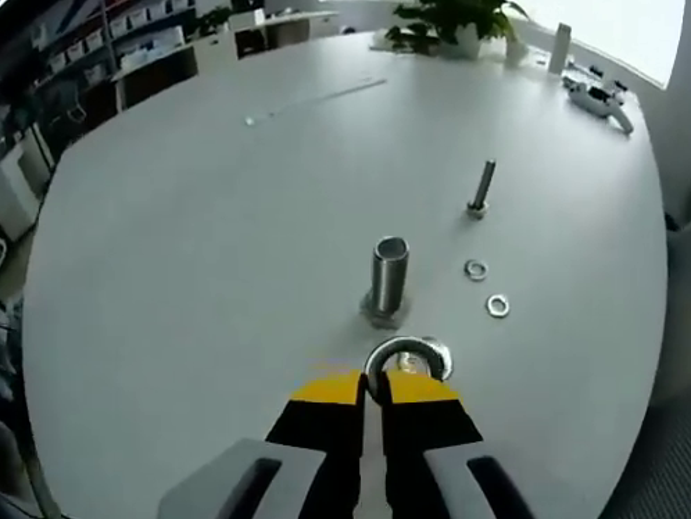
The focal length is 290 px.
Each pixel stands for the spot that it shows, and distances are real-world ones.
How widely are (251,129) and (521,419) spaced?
468mm

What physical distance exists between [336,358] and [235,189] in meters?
0.219

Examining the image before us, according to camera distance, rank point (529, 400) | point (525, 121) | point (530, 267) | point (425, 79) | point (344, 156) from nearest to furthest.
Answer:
point (529, 400), point (530, 267), point (344, 156), point (525, 121), point (425, 79)

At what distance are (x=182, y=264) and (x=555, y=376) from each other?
1.056 ft

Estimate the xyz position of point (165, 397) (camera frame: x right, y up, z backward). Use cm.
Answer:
(-13.3, -10.2, -16.7)

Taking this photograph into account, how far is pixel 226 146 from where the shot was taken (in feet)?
1.221

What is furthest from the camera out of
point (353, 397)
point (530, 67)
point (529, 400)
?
point (530, 67)

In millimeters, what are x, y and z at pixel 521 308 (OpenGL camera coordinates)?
(135, -40, -196)

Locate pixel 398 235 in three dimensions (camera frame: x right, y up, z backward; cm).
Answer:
(4.6, 2.1, -25.1)

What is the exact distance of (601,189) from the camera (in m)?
0.283

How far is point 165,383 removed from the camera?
174mm

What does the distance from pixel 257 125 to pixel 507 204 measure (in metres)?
0.368

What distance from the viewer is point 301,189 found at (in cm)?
29.6

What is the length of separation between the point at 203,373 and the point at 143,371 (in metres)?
0.059

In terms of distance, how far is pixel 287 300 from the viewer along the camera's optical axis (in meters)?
0.216

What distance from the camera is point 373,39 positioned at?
2.792ft

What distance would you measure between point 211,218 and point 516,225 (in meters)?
0.306

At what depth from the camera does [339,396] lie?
0.300 feet

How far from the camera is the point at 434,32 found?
2.100ft

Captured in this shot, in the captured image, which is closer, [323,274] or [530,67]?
[323,274]

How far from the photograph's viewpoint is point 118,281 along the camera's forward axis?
233mm

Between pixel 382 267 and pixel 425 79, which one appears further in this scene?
pixel 425 79

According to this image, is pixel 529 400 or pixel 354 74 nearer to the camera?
pixel 529 400
